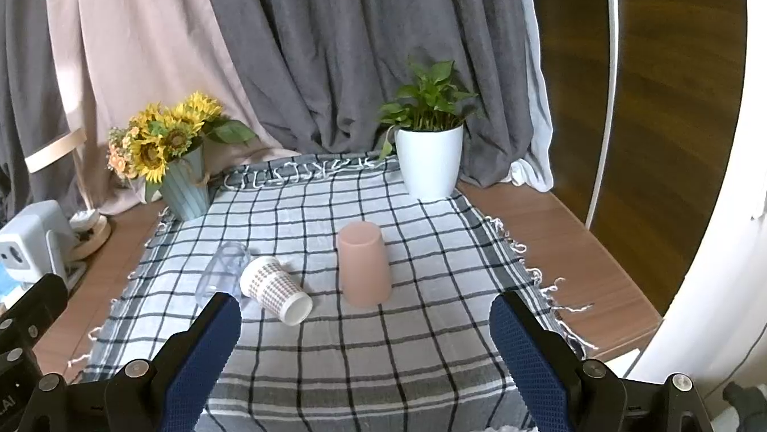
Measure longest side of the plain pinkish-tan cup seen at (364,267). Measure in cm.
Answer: I'd guess 12.3 cm.
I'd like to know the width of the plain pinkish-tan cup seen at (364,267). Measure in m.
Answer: Around 0.068 m, I'd say.
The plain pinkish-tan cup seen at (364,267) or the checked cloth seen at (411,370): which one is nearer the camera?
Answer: Closer: the checked cloth
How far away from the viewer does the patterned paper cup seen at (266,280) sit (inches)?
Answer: 18.5 in.
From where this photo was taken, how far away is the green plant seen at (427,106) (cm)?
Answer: It's 65.3 cm away.
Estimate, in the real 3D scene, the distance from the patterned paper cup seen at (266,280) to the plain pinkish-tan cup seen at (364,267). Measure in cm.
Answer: They're about 13.9 cm apart.
